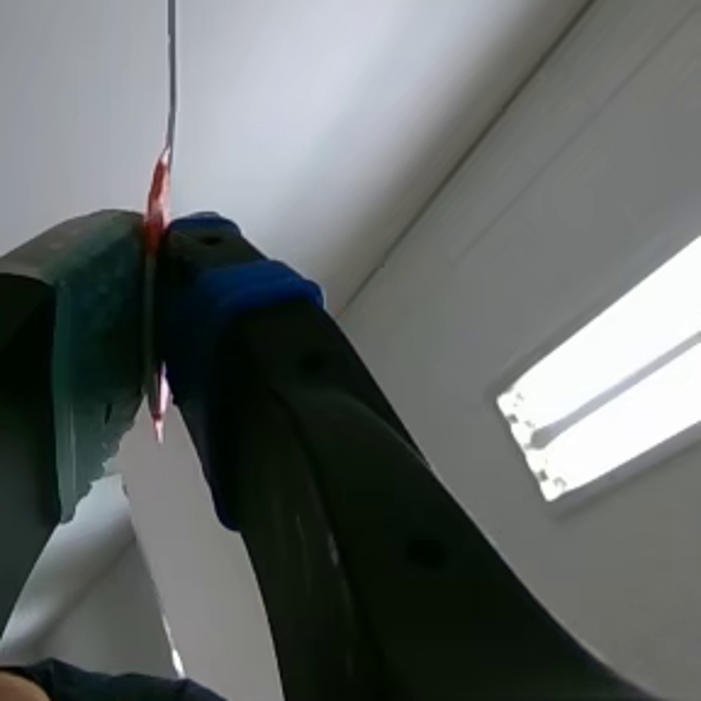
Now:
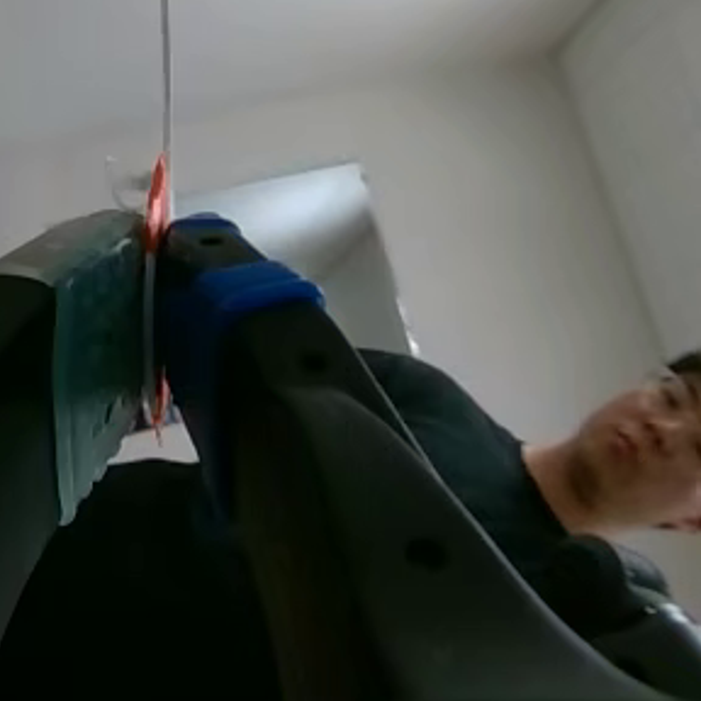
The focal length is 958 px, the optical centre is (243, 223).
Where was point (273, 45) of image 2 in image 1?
hidden
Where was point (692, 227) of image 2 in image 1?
hidden
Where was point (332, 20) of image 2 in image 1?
hidden
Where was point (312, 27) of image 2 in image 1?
hidden
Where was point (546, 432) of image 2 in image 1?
out of view
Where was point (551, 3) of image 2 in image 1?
hidden
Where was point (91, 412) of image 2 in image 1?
on the gripper
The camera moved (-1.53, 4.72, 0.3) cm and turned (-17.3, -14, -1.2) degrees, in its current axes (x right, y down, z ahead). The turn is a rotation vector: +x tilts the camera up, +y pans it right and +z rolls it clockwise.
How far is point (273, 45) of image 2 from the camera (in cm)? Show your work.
In image 1: hidden, so can't triangulate
Depth by eye ≈ 228.3 cm
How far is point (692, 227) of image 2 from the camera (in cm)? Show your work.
In image 1: hidden, so can't triangulate
Depth by eye ≈ 225.0 cm
